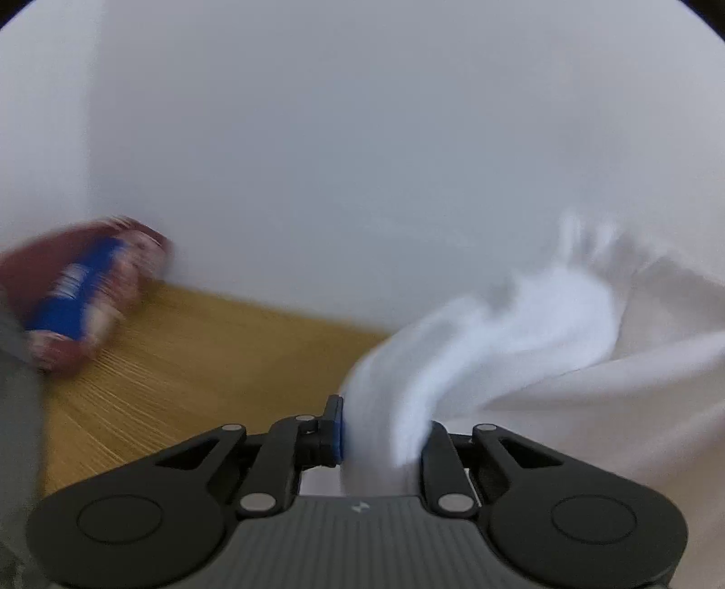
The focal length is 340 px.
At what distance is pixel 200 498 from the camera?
0.181ft

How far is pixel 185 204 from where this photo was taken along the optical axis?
47.2cm

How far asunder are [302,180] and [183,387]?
0.939 feet

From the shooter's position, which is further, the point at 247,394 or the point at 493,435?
the point at 247,394

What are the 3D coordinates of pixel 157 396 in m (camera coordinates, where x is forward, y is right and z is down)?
(0.292, -0.210, 0.083)

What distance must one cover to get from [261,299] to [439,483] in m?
0.465

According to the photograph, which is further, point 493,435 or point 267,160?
point 267,160

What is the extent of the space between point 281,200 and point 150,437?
0.329m

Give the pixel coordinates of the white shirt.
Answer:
(521, 326)

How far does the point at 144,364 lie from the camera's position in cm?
33.2

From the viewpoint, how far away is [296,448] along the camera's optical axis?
86 mm

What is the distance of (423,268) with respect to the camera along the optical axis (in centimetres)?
40.8

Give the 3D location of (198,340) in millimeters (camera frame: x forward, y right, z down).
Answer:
(388, -207, 32)

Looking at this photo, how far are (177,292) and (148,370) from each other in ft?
0.692

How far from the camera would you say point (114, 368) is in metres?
0.315

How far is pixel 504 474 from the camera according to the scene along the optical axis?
67 millimetres

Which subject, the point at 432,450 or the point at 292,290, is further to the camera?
the point at 292,290

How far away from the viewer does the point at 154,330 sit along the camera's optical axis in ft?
1.295
